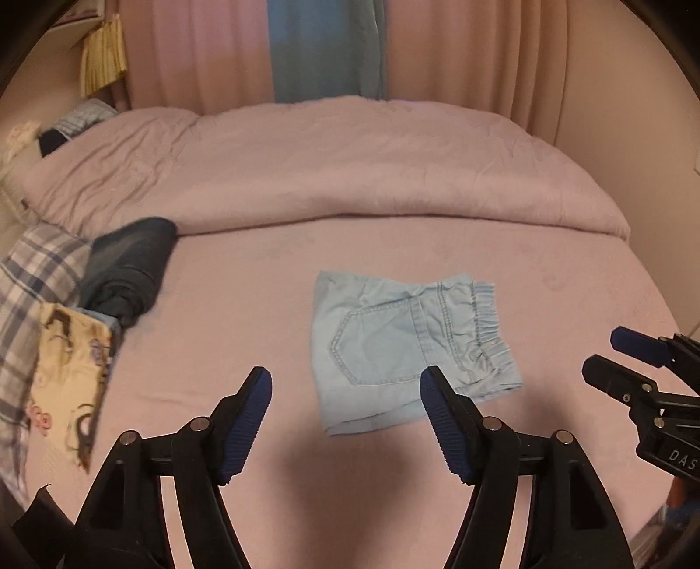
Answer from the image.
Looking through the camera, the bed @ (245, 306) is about 38.8 centimeters away.
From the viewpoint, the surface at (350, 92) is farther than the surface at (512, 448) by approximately 84.2 centimeters.
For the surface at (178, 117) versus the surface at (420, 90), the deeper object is the surface at (420, 90).
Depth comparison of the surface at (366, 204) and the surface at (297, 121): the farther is the surface at (297, 121).
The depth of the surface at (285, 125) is 73.3 centimeters.
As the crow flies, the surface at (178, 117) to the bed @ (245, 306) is 96.9 centimeters.
